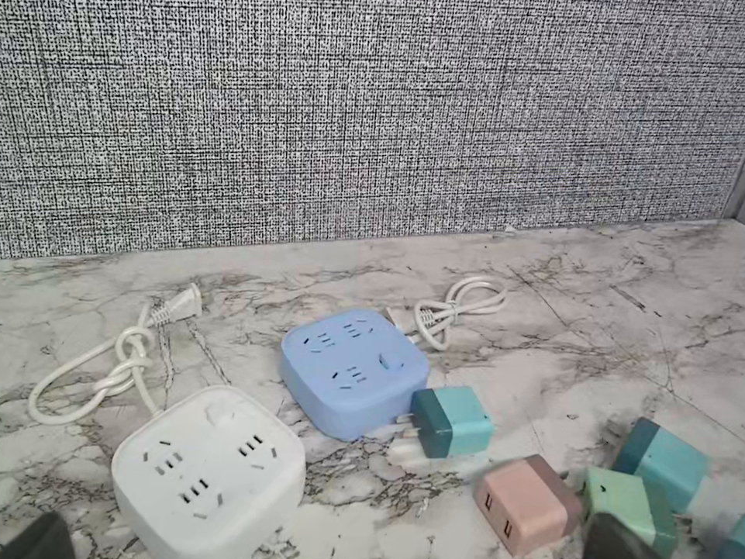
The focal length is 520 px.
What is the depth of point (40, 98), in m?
0.526
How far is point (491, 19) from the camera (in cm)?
58.9
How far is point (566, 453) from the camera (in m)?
0.372
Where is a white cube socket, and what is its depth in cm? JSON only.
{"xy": [208, 476], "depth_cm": 30.5}
